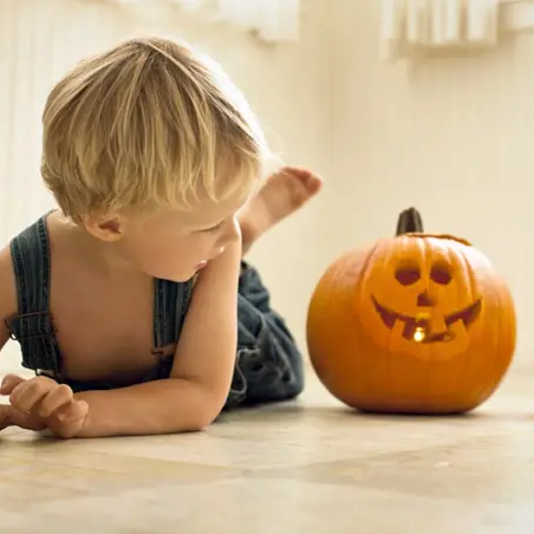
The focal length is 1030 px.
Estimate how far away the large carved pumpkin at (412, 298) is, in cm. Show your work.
Endpoints: (306, 312), (516, 312)
Physical size ≈ 26.3 cm
Apparent size = 516 − 306 = 210 px
Depth = focal length × physical size ÷ apparent size = 1030 × 26.3 ÷ 210 = 129.0 cm
